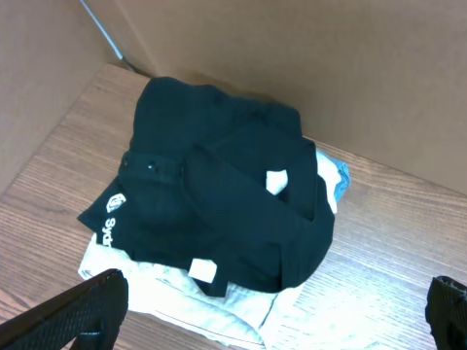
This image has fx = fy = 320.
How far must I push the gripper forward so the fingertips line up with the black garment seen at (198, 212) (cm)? Around 20.1 centimeters to go.
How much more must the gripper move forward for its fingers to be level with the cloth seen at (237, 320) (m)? About 0.182 meters.
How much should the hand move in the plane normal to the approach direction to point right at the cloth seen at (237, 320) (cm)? It's 4.7 centimeters left and 23.8 centimeters down in the gripper's frame.
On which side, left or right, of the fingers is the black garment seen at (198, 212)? Left.
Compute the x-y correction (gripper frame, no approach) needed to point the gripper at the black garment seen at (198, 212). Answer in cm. It's 8.1 centimeters left and 10.3 centimeters down.
